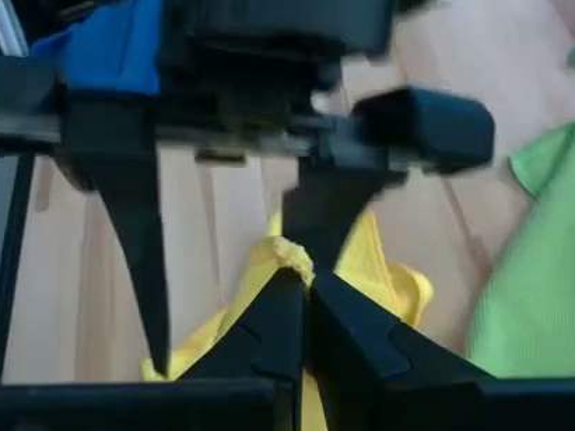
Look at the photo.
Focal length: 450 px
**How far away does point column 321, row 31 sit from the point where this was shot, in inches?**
About 4.2 in

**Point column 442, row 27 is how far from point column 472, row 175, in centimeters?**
About 16.3 cm

